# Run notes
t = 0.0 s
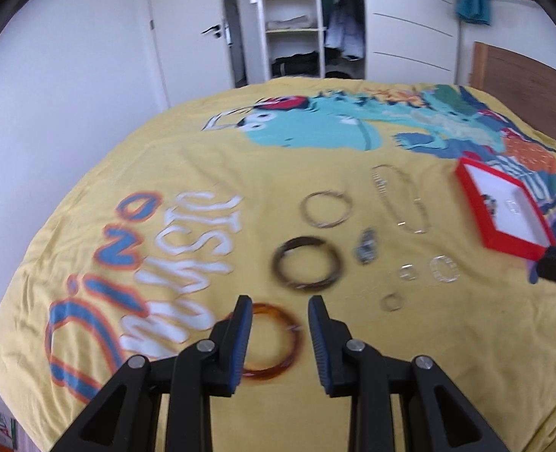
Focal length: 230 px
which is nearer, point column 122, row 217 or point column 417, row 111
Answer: point column 122, row 217
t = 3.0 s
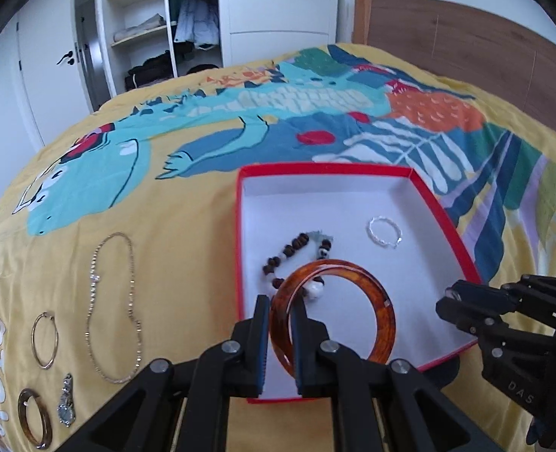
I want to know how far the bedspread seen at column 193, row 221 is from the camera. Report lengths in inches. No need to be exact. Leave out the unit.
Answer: 9
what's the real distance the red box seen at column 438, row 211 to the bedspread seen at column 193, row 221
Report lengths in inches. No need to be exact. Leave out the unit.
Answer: 10
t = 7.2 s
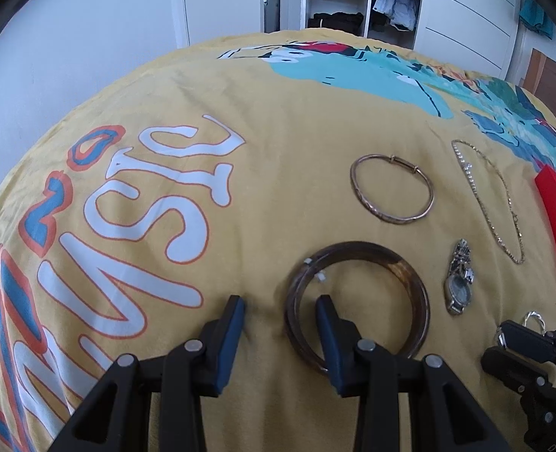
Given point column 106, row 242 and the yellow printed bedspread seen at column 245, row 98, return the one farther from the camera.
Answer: yellow printed bedspread seen at column 245, row 98
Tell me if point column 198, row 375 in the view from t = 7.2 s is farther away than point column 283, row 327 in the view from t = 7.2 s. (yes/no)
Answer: No
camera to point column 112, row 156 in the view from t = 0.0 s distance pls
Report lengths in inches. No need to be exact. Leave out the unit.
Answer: 25
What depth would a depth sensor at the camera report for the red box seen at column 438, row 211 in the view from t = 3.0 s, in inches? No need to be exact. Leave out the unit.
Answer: 8
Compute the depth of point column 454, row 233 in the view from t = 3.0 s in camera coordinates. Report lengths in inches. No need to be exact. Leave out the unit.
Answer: 7
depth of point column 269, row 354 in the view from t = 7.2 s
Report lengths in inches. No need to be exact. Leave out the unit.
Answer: 3
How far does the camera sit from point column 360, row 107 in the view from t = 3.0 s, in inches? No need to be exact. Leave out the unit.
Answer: 18
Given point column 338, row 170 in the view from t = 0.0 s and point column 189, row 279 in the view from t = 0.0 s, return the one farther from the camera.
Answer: point column 338, row 170 in the view from t = 0.0 s
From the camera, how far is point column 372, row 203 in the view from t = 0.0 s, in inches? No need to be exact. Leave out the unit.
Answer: 13
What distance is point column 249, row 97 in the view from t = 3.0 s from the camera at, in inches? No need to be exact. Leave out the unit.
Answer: 20
